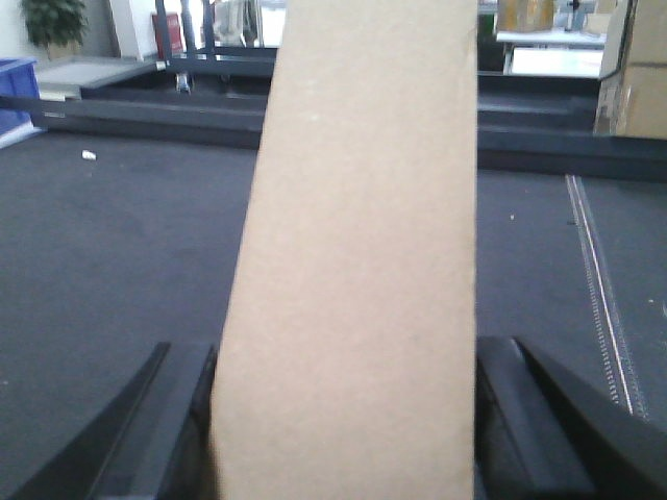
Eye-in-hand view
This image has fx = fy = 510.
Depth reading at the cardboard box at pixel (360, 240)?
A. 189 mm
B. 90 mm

B

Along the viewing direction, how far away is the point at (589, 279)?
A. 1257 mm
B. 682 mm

B

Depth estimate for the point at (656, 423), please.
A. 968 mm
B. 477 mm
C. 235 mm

B

